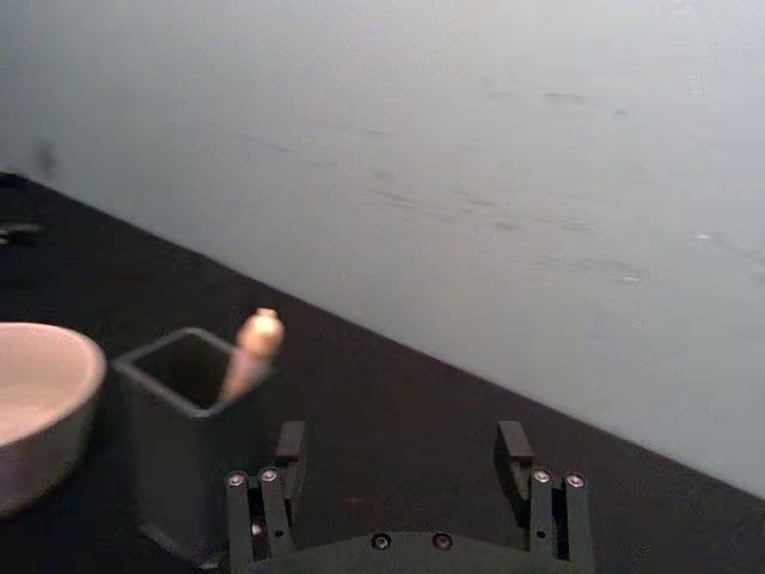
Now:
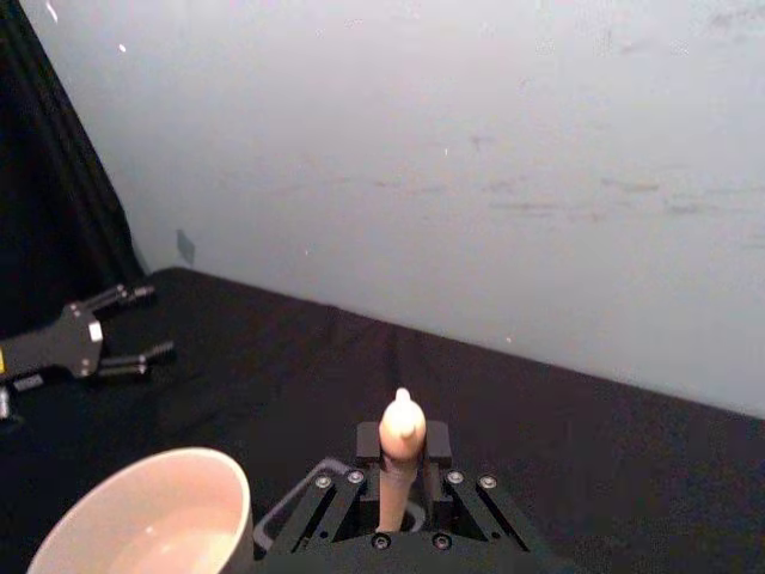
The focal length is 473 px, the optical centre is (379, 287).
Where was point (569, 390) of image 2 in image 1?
[395, 355]
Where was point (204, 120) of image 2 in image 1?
[115, 35]
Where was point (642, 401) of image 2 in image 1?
[447, 371]
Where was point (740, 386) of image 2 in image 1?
[515, 370]
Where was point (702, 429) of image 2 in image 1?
[483, 396]
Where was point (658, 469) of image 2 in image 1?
[446, 416]
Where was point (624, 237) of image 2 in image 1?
[462, 238]
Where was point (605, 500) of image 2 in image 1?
[403, 430]
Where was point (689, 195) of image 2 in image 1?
[510, 216]
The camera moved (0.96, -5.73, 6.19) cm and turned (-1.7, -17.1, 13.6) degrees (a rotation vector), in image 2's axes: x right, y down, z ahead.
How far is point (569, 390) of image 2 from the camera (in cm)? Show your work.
In image 1: (395, 355)
Lens distortion: small
Without the rotation = (395, 355) rotated by (1.7, 17.1, -13.6) degrees = (556, 321)
Disparity in y = 321 - 390 = -69 px
Pixels from centre = 321 - 287 = 34 px
Depth = (focal length * move down - pixels from centre * move ahead) / disparity = (473 * (-5.73) - 34 * 6.19) / (-69) = (-2710.29 - 210.46) / (-69) = -2920.75 / (-69) = 42.3 cm
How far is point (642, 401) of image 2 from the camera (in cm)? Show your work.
In image 1: (447, 371)
Lens distortion: small
Without the rotation = (447, 371) rotated by (1.7, 17.1, -13.6) degrees = (619, 326)
Disparity in y = 326 - 401 = -75 px
Pixels from centre = 326 - 287 = 39 px
Depth = (focal length * move down - pixels from centre * move ahead) / disparity = (473 * (-5.73) - 39 * 6.19) / (-75) = (-2710.29 - 241.41) / (-75) = -2951.7 / (-75) = 39.4 cm
